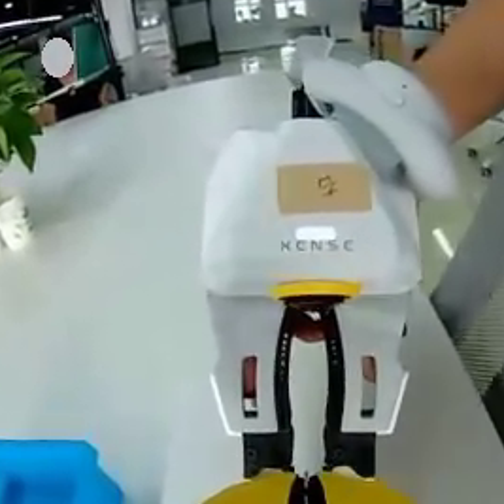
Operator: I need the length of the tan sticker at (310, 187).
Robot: Roughly 3.4 centimeters.
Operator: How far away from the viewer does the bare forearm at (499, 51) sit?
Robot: I'd estimate 20.3 centimeters.
